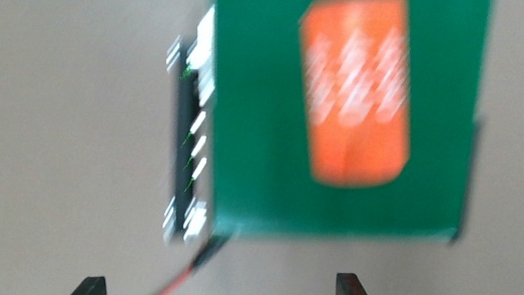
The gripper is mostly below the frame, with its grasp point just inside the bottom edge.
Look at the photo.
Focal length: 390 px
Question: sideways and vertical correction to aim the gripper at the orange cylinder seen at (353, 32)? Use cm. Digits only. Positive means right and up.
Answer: [6.2, 11.1]

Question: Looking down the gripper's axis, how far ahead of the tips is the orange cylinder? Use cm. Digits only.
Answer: 3.7

